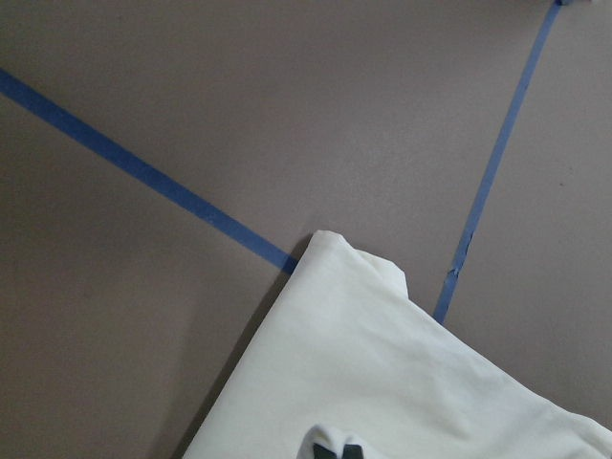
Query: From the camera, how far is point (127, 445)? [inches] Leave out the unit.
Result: 8.3
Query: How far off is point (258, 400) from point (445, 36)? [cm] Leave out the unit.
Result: 29.2
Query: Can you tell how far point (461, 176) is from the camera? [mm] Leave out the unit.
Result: 329
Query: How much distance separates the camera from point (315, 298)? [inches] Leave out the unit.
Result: 10.2
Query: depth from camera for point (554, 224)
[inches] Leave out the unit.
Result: 14.4
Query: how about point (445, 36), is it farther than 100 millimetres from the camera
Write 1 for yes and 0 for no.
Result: 1
